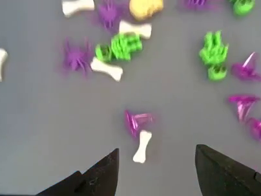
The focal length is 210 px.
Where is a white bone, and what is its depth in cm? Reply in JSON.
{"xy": [141, 145], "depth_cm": 16.2}
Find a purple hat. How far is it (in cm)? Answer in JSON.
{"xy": [136, 121], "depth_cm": 16.1}
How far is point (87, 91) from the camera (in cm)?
16.5
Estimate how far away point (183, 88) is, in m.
0.16
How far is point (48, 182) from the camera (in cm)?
16.8
